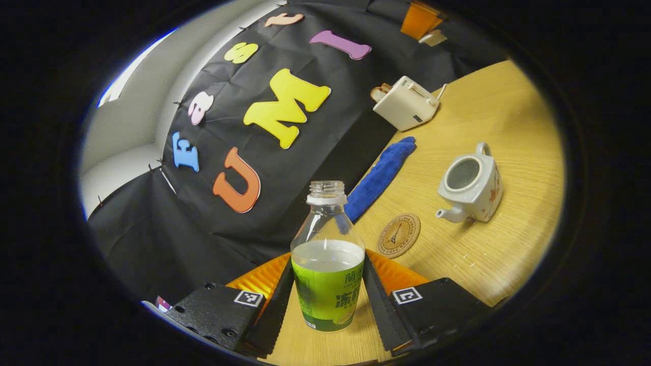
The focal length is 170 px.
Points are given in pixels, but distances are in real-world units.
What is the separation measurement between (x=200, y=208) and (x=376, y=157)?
92.5 centimetres

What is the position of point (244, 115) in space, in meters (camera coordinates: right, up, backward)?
(-0.345, 0.335, -0.565)

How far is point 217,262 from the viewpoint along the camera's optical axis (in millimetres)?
573

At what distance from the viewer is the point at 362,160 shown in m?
0.591

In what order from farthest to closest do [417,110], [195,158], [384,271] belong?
[195,158] > [417,110] > [384,271]

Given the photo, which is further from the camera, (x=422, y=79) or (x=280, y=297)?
(x=422, y=79)

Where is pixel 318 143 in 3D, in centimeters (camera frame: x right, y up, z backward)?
(-2.6, 17.2, -57.4)

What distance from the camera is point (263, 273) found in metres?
0.094

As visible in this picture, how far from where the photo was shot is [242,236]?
69.3cm

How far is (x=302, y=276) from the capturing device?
100 mm

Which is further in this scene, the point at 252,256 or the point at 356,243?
the point at 252,256

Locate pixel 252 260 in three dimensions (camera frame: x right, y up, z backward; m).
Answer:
(-0.378, -0.447, -0.691)

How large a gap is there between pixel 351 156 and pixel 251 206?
48.7 cm

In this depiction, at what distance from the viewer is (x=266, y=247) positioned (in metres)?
0.720

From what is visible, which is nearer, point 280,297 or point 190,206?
point 280,297

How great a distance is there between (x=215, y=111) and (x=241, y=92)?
17.7 centimetres

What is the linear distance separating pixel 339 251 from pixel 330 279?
0.024m

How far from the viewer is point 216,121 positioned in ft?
1.944

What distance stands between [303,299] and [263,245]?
0.716m

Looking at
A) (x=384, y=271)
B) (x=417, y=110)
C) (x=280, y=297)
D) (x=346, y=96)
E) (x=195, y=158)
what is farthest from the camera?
(x=195, y=158)

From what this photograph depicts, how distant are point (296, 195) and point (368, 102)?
19.92 inches

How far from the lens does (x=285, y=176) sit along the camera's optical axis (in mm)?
613

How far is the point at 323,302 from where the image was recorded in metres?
0.096
